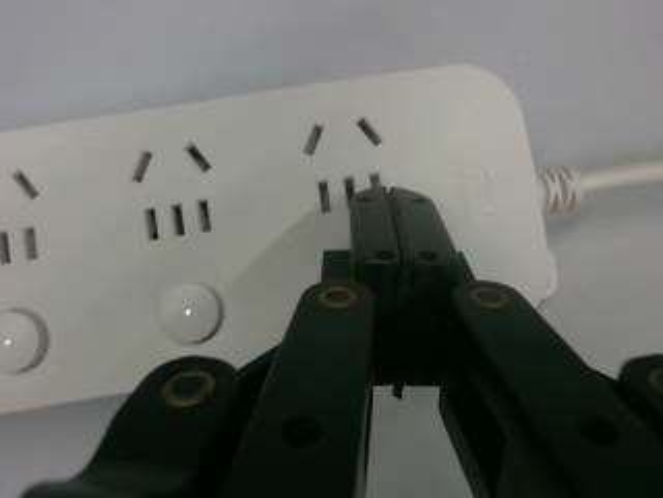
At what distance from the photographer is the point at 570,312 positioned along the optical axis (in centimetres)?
13.8

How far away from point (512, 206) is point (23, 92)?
15.4 cm

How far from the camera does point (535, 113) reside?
0.14 metres

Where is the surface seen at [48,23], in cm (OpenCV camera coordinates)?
(-9.1, -7.3, 15.0)

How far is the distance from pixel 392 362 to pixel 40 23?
0.16m

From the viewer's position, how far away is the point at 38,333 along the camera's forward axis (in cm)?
11.0

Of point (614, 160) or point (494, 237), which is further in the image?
point (614, 160)

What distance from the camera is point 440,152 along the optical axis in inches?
4.40

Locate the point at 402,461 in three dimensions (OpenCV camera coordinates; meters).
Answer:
(0.022, 0.066, 0.137)

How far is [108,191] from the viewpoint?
11.3cm

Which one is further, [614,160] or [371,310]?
[614,160]

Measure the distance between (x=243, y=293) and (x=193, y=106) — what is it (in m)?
0.05

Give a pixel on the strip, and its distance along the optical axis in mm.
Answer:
(228, 218), 112 mm

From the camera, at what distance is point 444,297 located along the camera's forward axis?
8.0cm

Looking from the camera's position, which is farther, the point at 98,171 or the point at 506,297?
the point at 98,171

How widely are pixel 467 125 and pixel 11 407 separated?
0.13 metres

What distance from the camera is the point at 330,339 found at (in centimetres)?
6.6

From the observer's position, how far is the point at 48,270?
0.11m
